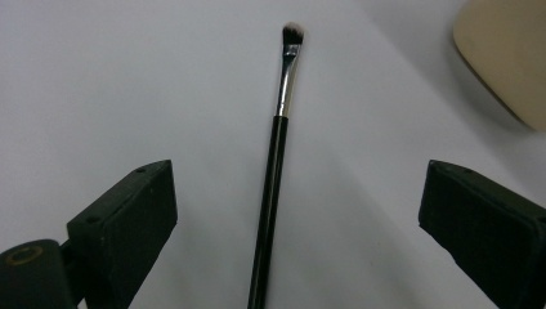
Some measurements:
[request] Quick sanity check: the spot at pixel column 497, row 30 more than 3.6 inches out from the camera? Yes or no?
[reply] Yes
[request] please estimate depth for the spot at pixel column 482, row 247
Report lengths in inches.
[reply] ~2.8 inches
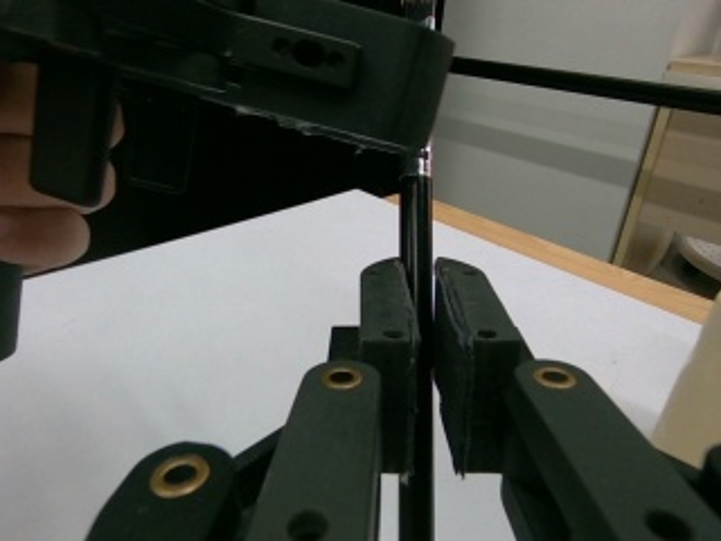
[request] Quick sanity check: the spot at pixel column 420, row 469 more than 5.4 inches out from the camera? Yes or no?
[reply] No
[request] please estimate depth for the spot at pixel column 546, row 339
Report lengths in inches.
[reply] ~13.6 inches
